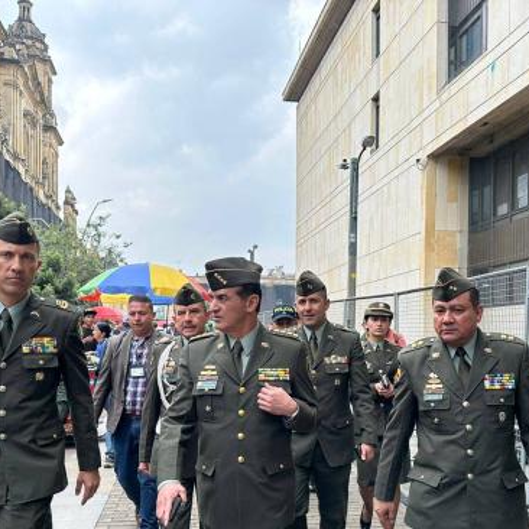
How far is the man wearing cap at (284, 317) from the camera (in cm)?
707.4
